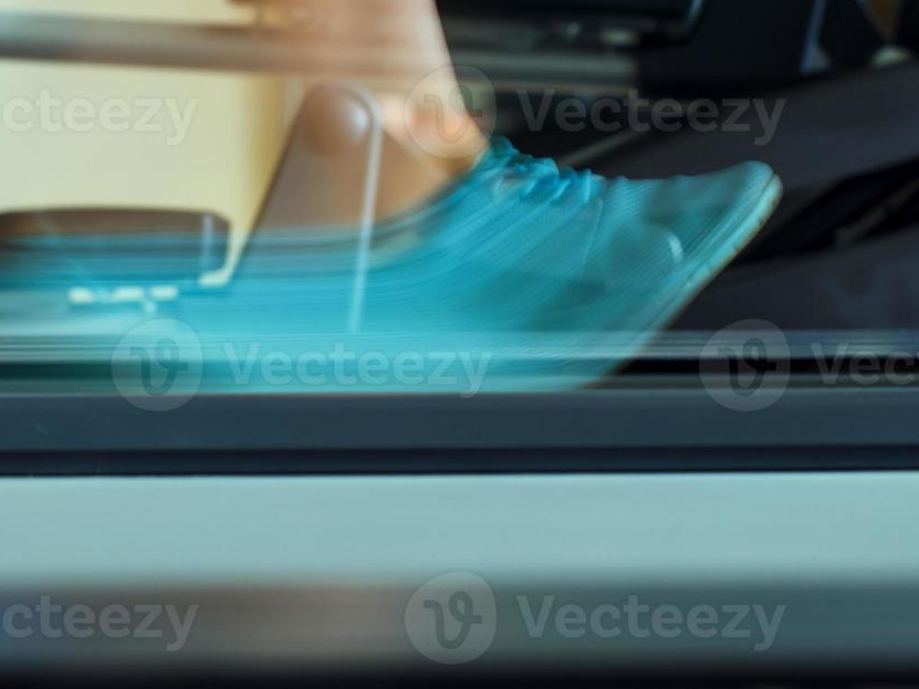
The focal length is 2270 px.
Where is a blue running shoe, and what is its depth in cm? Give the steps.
Pixel: (501, 269)
Endpoints: (185, 320), (771, 213)
Span in pixels = sqrt((771 - 185)**2 + (320 - 213)**2) = 596 px
Actual span ~ 26.0 cm
Depth = focal length * actual span / span in pixels = 2270 * 26.0 / 596 = 99.0 cm
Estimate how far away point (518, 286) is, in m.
0.979
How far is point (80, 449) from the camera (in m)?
0.888
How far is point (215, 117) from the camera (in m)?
1.183
